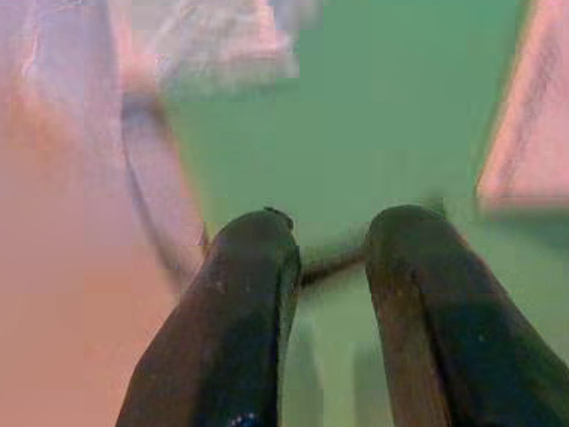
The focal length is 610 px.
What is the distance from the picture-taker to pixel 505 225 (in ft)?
0.527

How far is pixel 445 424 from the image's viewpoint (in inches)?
2.46

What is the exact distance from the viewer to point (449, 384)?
63 millimetres

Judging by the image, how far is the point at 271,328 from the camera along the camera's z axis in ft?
0.225

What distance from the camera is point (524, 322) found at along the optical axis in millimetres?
69

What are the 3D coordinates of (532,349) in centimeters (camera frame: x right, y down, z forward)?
(2.6, 1.4, 6.5)

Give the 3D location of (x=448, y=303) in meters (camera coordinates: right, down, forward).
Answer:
(0.018, 0.010, 0.070)

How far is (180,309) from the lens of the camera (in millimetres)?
75

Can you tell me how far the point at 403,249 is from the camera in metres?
0.084

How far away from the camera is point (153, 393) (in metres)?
0.063

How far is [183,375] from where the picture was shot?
0.063m

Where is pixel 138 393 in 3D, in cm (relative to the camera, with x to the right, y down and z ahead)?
(-1.5, 1.9, 6.5)
